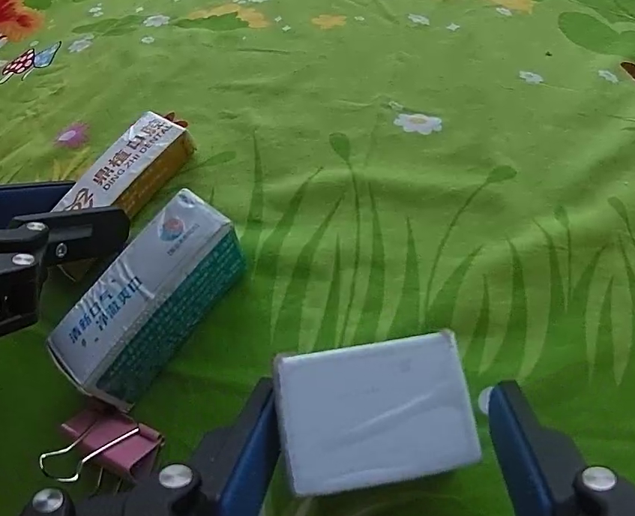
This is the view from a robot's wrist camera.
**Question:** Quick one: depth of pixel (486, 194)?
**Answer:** Around 17 centimetres.

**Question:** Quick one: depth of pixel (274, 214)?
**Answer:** Around 18 centimetres.

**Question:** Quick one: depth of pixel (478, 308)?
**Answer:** Around 15 centimetres.

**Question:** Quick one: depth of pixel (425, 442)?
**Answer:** Around 10 centimetres.

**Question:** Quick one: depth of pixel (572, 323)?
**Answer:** Around 14 centimetres.

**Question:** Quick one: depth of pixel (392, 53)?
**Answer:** Around 23 centimetres.

